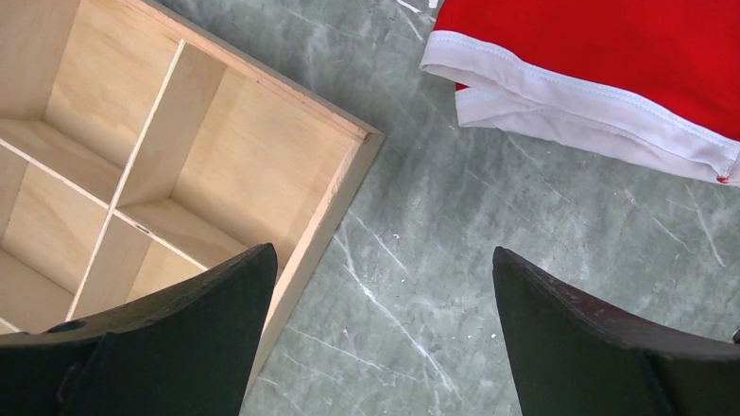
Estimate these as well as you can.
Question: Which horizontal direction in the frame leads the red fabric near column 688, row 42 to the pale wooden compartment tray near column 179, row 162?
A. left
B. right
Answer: A

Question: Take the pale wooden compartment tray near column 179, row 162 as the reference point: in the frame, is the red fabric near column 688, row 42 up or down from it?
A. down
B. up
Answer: B

